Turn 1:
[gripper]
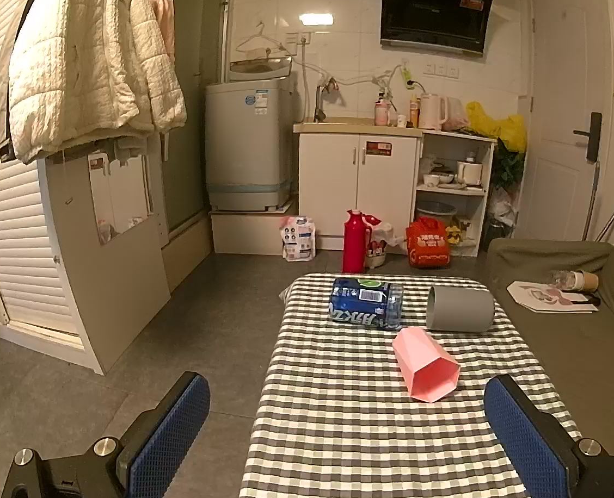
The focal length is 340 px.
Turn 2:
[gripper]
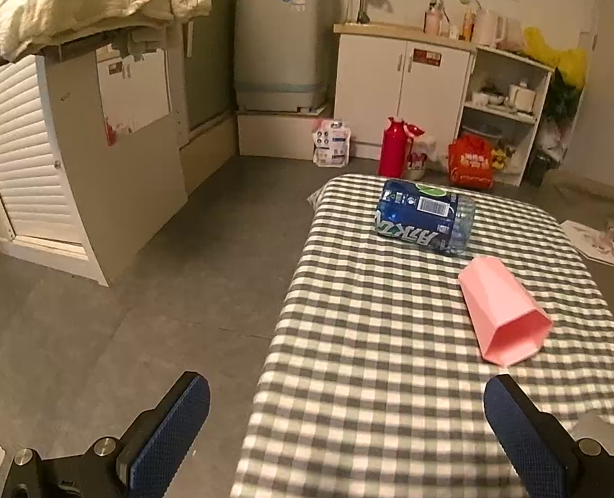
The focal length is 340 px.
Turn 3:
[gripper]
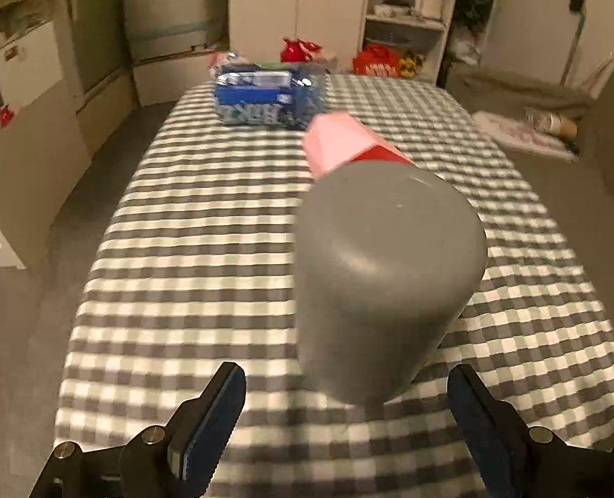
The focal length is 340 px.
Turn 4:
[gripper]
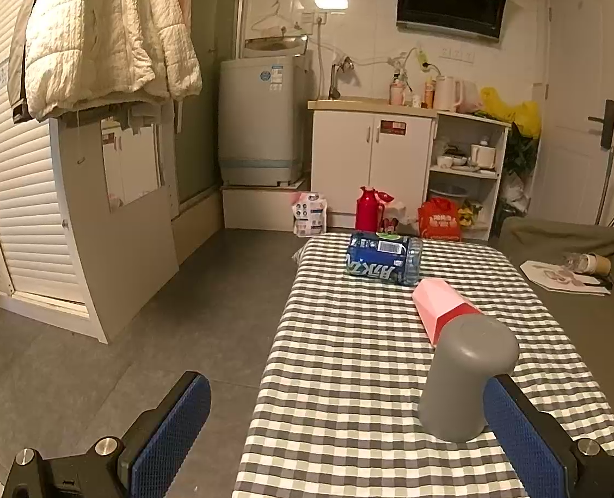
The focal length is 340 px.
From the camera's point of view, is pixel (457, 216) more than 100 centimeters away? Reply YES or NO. YES
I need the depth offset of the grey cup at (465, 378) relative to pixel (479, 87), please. roughly -170 centimeters
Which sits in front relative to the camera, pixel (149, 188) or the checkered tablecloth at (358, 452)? the checkered tablecloth at (358, 452)
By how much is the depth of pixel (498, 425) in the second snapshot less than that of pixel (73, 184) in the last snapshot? 80 centimeters
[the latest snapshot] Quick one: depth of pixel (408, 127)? roughly 181 centimeters
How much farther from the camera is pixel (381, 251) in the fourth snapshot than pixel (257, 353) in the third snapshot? 30 centimeters
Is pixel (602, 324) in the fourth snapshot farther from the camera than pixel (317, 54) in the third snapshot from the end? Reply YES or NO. NO
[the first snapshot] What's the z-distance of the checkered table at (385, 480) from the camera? roughly 26 centimeters
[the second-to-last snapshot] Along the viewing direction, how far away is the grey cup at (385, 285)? roughly 9 centimeters
